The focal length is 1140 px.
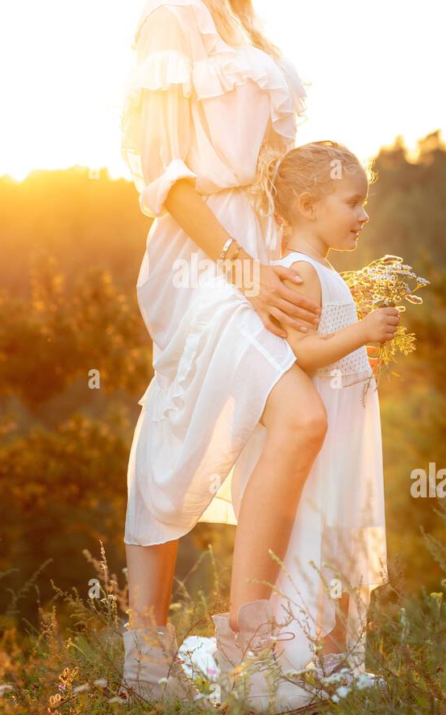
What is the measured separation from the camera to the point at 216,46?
310 centimetres

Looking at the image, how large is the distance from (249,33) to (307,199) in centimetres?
59

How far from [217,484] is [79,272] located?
7.53 meters

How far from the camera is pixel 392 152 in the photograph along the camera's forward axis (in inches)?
1307

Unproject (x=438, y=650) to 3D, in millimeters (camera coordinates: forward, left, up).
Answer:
(2368, -440, -598)

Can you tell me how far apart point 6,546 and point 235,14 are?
20.8 feet

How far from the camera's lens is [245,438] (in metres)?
2.89

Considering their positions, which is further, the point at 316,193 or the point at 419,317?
the point at 419,317

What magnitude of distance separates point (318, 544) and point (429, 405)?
14591 mm

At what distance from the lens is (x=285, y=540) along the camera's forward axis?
2.87m

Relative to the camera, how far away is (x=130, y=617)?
9.28 ft

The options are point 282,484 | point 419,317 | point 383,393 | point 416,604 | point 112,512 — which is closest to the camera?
point 282,484

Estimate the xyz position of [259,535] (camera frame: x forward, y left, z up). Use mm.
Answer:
(2813, -88, -434)

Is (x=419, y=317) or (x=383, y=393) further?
(x=383, y=393)

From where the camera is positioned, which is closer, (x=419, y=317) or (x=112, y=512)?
(x=112, y=512)

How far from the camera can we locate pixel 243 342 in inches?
113

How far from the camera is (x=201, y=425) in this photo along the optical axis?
294 cm

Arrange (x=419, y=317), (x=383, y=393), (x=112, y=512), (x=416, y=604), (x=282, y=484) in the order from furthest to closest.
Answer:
(x=383, y=393) > (x=419, y=317) > (x=112, y=512) > (x=416, y=604) > (x=282, y=484)

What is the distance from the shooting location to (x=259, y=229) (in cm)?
317

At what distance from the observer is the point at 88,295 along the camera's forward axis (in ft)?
25.5

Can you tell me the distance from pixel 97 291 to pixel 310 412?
16.8 feet

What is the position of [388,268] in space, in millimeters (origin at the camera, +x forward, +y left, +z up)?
(3152, -456, 245)

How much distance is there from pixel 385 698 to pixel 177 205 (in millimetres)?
1336
